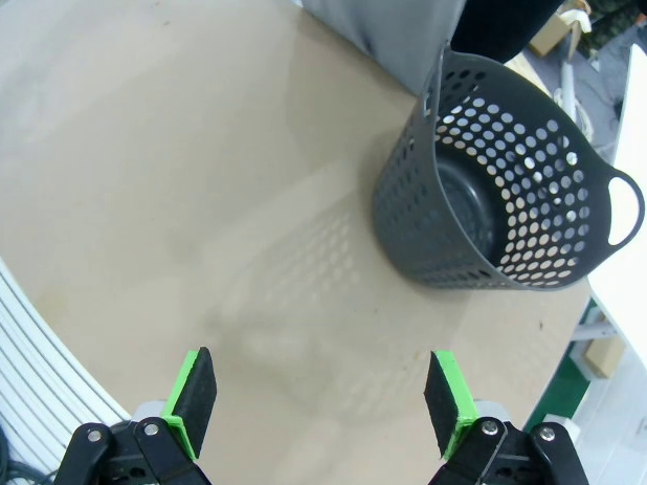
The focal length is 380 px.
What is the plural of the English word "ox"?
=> Oxen.
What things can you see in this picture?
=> A dark basket with holes, two gripper fingers, a tan surface, a white ridged panel, and some clutter in the background.
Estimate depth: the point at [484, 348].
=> 48.0cm
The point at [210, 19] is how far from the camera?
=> 50.8cm
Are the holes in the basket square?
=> No, they are round.
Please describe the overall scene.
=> The camera looks down at a tan surface with a dark, perforated basket standing on it. Two black and green gripper fingers reach in from the bottom edge. A white ridged panel is at the lower left, and a cluttered floor area shows beyond the surface on the right.
